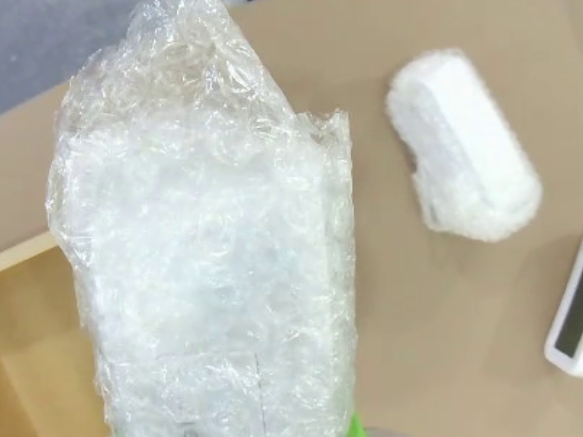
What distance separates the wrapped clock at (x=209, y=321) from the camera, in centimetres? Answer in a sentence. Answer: Seen from the camera, the wrapped clock at (x=209, y=321) lies at a depth of 9.2 centimetres.
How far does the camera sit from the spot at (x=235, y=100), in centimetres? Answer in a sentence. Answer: The distance from the camera to the spot at (x=235, y=100) is 9.1 centimetres.
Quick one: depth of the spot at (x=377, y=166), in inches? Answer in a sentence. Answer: The depth of the spot at (x=377, y=166) is 18.8 inches.
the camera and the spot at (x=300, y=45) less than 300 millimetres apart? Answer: Nope
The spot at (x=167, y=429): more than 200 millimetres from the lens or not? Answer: Nope
